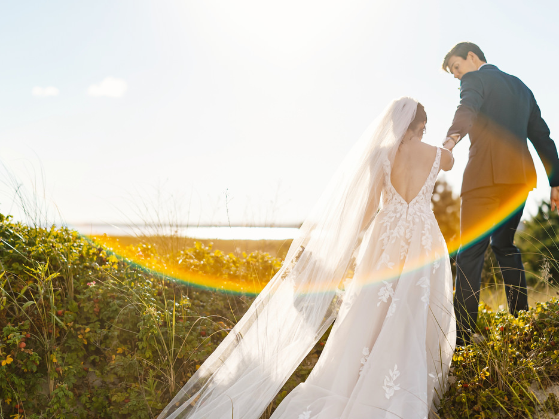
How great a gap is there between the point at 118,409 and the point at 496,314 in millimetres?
3325

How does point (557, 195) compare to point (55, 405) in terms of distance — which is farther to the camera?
point (557, 195)

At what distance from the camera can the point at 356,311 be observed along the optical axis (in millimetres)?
3581

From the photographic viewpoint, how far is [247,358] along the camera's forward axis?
347 centimetres

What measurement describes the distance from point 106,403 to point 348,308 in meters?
2.01

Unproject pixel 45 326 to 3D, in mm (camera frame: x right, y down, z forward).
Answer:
(-1874, 937, 3824)

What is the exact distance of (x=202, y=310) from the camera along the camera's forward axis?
454cm

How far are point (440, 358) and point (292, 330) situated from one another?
1.08 meters

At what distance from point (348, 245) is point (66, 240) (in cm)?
279

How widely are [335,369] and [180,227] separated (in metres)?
2.74

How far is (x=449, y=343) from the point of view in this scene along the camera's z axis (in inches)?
146

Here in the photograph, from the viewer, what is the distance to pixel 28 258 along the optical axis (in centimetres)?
420

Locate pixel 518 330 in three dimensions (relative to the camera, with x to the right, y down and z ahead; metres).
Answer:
(1.96, 1.01, 4.14)

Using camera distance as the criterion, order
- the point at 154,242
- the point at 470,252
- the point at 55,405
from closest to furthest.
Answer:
1. the point at 55,405
2. the point at 470,252
3. the point at 154,242

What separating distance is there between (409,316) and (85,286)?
8.99 ft

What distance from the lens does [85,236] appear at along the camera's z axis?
198 inches

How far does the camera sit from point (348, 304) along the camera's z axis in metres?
3.67

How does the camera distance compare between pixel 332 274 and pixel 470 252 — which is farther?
pixel 470 252

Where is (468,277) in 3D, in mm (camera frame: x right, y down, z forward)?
(1707, 621, 4558)

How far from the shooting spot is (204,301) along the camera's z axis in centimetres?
476

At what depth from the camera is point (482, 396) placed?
3.47m

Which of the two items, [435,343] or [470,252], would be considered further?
[470,252]

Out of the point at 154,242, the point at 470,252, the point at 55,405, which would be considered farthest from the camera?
the point at 154,242
